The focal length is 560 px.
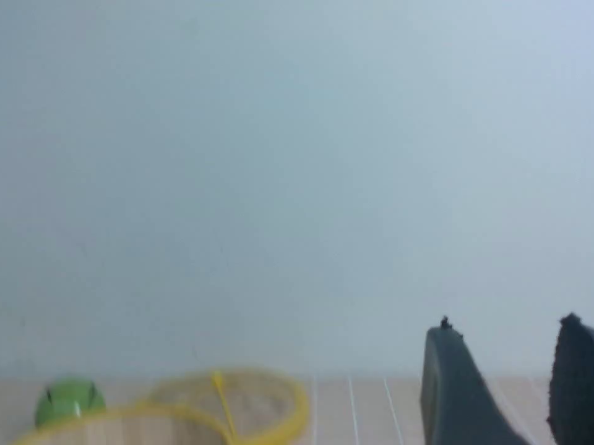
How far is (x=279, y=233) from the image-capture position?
627 millimetres

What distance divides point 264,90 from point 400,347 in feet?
1.071

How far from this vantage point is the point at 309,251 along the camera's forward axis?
63.1 centimetres

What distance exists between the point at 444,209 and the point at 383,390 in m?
0.211

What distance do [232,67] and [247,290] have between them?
0.810 feet

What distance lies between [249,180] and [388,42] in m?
0.203

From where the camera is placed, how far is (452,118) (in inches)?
23.46

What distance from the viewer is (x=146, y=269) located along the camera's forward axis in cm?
63.9

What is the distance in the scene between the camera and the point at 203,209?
623mm

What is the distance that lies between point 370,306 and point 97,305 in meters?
0.317

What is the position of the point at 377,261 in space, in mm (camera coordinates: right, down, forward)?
(90, 44, 631)

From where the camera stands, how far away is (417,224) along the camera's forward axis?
0.621m

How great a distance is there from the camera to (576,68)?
582 millimetres

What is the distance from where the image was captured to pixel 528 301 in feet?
2.083

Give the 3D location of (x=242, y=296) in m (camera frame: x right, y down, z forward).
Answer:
(-0.063, 0.086, 0.643)

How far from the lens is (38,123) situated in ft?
1.987

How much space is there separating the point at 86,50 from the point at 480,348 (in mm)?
540

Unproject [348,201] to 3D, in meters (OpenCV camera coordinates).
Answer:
(0.056, -0.023, 0.618)
